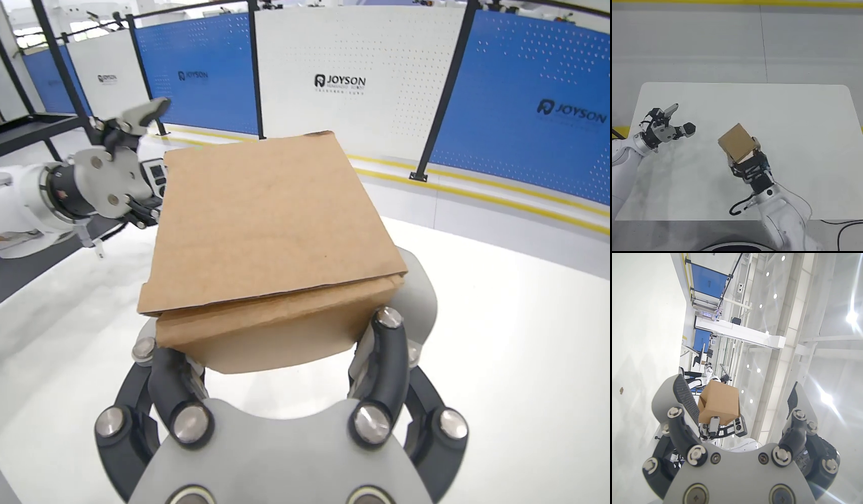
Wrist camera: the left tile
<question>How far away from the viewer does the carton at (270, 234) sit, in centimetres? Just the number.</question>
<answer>9.1</answer>
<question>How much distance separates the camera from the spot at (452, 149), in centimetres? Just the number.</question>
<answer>171.1</answer>
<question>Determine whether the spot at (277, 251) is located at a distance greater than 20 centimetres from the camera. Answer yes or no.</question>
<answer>no</answer>
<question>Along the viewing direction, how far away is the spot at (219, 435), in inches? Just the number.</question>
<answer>2.3</answer>
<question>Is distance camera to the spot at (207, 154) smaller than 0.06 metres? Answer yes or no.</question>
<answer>no</answer>
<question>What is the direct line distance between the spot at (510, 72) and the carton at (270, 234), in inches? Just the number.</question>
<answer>81.6</answer>
